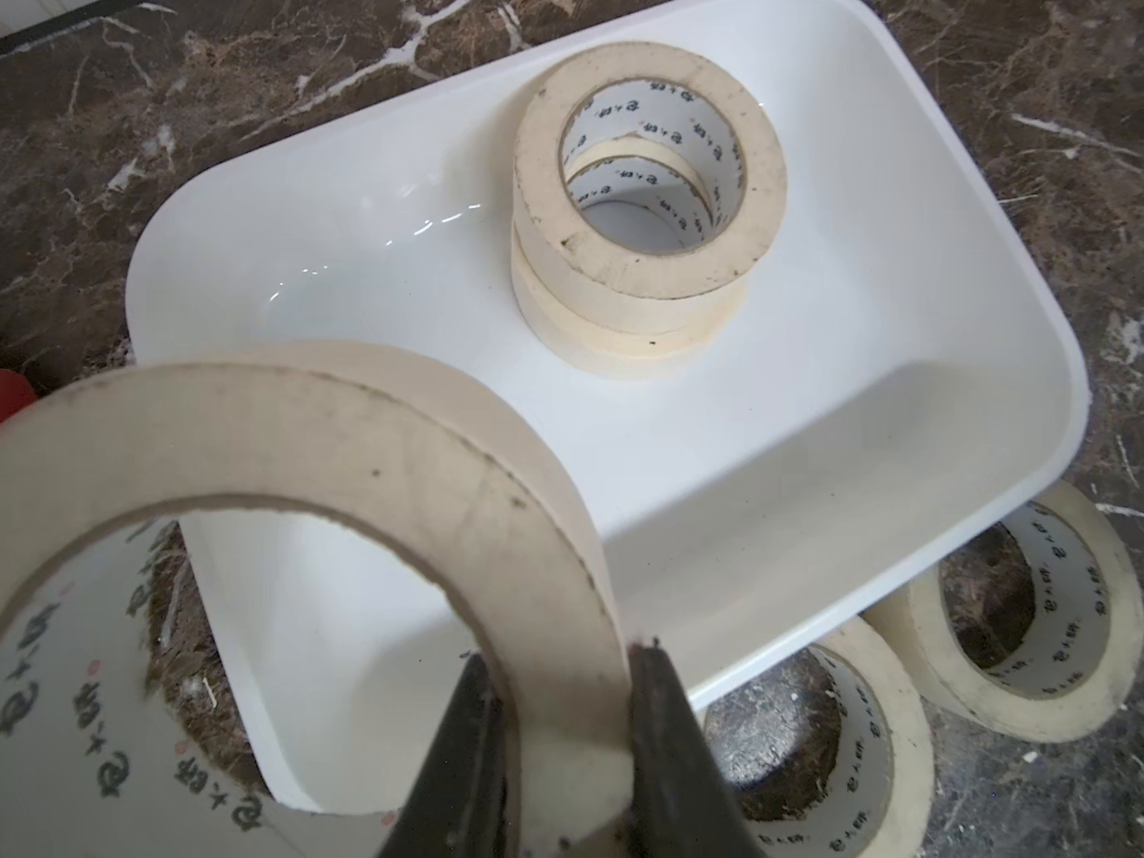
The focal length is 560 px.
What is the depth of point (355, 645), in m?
0.249
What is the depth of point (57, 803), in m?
0.084
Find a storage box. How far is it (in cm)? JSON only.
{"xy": [892, 425], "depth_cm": 29.6}
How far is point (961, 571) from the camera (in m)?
0.286
